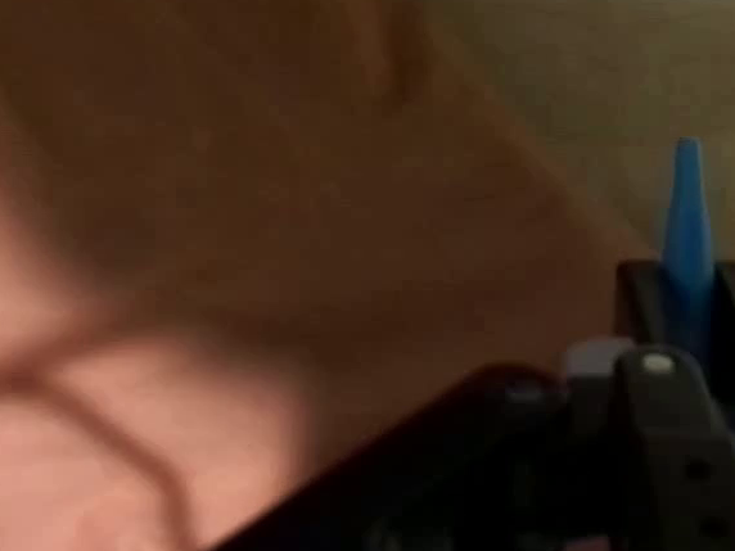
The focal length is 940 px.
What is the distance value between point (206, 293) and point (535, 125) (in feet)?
0.31

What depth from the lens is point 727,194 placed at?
0.23 meters

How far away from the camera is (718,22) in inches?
9.02

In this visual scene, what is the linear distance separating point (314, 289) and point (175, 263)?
0.03 m

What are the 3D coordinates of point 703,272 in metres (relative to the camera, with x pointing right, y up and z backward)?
(0.056, 0.000, -0.151)

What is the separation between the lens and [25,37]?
0.756ft

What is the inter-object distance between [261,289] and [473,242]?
53mm

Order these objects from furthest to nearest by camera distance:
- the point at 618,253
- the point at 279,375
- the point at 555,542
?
the point at 279,375 > the point at 618,253 > the point at 555,542

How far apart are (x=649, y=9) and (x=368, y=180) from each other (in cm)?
8.5

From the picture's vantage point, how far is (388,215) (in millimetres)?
232

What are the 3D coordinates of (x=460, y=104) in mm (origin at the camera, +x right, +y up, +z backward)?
(22, 41, -225)

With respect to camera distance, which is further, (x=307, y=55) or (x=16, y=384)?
(x=16, y=384)

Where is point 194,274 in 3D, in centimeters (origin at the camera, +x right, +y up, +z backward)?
(-4.1, 0.1, -23.9)

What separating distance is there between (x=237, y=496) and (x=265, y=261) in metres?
0.06

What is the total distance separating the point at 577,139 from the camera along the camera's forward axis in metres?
0.24

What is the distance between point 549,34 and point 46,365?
0.15 m

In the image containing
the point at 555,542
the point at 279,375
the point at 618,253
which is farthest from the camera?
the point at 279,375

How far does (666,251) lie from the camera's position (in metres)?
0.15

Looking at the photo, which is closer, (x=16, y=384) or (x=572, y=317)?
(x=572, y=317)

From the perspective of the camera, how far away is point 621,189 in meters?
0.24

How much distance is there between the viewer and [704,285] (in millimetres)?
151

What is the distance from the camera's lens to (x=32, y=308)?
0.798ft
